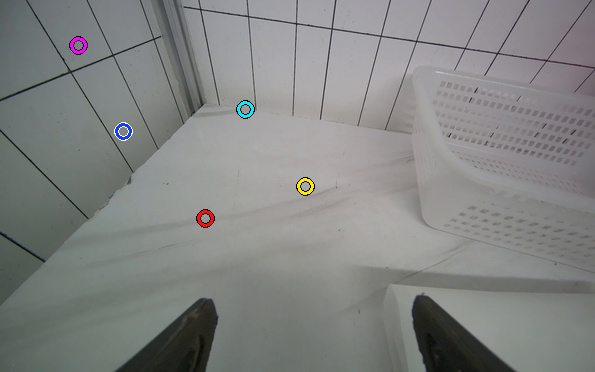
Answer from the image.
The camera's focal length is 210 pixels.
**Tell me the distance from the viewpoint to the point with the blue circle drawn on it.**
31.8 cm

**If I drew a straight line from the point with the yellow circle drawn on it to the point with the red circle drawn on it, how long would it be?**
12.3 cm

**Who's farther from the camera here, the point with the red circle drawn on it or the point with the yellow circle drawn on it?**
the point with the yellow circle drawn on it

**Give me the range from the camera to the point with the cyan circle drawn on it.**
39.1 cm

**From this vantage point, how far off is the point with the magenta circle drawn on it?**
25.4 cm

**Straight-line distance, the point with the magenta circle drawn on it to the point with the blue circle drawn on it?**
10.5 cm

